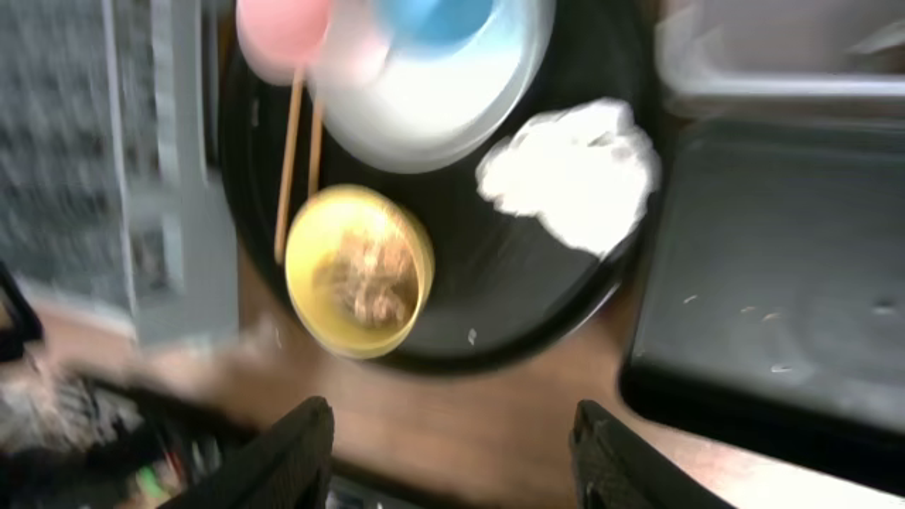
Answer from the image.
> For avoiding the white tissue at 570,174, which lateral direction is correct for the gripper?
Left
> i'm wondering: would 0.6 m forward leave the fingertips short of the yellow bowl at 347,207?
No
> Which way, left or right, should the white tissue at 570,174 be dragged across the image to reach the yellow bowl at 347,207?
Left
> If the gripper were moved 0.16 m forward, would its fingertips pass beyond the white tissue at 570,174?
No
